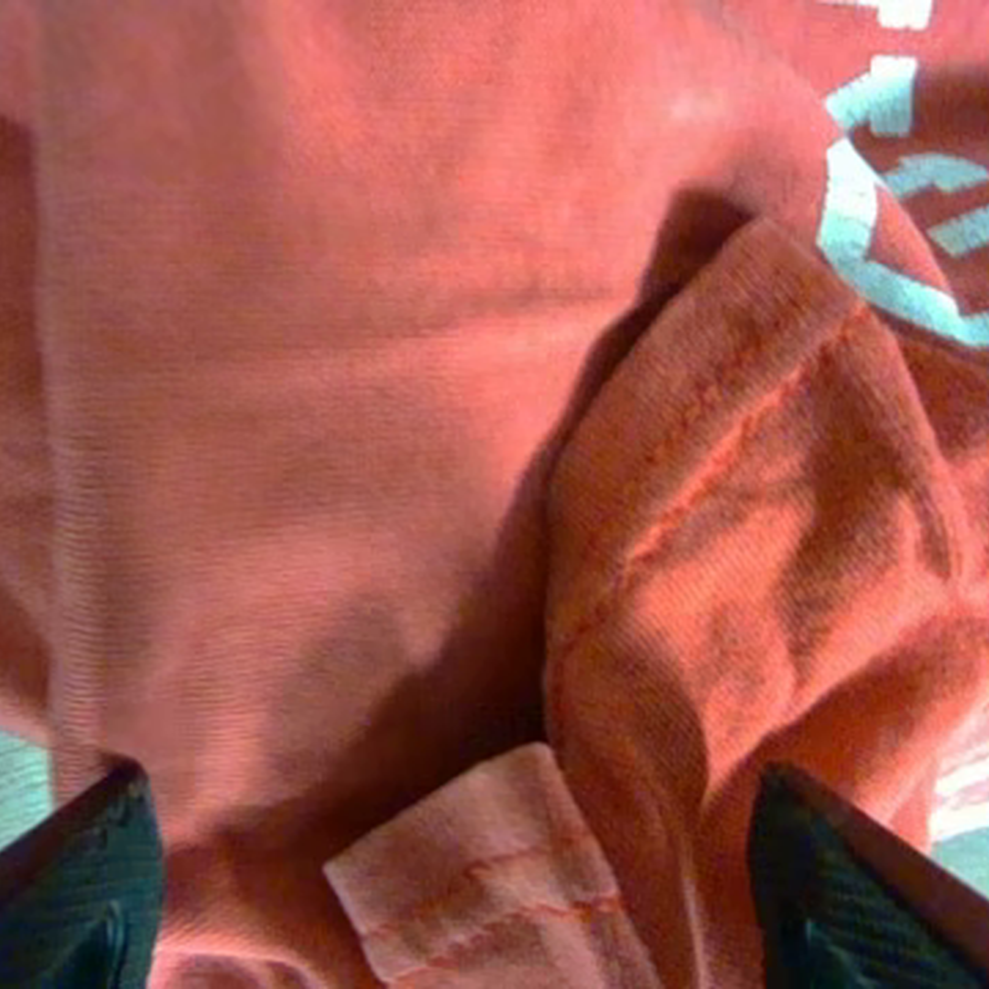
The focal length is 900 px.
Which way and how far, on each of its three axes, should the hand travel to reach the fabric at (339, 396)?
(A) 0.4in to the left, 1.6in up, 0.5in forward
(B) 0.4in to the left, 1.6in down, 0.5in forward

A

